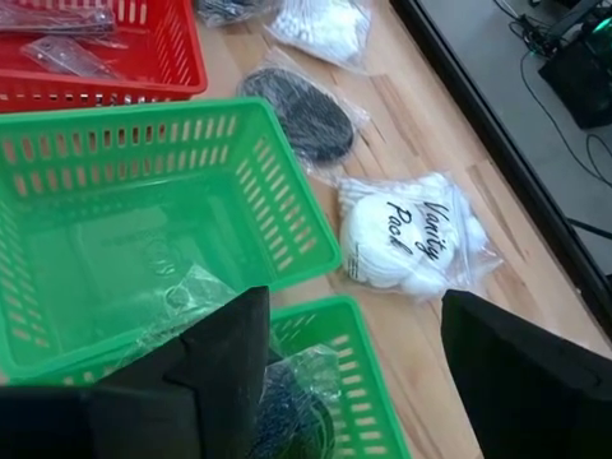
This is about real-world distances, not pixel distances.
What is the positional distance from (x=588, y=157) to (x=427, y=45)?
2.390 metres

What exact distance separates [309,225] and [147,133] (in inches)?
3.96

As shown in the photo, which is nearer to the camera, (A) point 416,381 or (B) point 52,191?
(B) point 52,191

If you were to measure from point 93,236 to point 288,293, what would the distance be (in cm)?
11.8

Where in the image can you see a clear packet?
[184,306]

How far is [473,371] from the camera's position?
87 mm

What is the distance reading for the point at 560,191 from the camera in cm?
204.4

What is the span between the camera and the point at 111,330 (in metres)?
0.215

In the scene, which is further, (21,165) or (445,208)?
(445,208)

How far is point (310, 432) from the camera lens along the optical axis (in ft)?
0.640

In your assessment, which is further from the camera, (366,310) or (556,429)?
(366,310)

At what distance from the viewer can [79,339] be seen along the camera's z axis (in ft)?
0.682

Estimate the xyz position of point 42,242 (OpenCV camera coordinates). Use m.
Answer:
(-0.138, 0.007, 0.219)

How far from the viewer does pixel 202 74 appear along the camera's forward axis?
0.236 meters

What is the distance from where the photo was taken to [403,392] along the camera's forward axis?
27.0 centimetres

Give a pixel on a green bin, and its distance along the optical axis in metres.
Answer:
[362,370], 0.207 metres

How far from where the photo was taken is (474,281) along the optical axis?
316 millimetres

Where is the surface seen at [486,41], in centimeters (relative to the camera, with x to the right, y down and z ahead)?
(105.4, -109.7, 237.8)

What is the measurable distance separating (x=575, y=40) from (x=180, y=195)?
9.512ft
